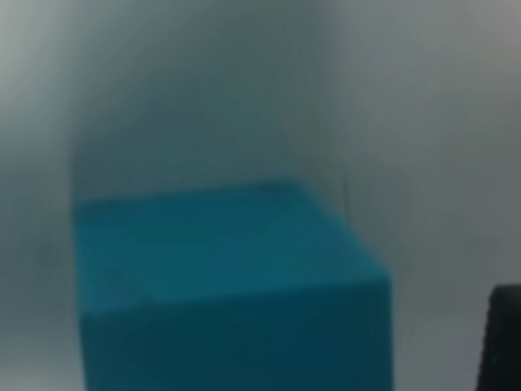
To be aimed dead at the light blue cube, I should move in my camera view up.
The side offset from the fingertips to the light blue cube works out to 4 mm right.
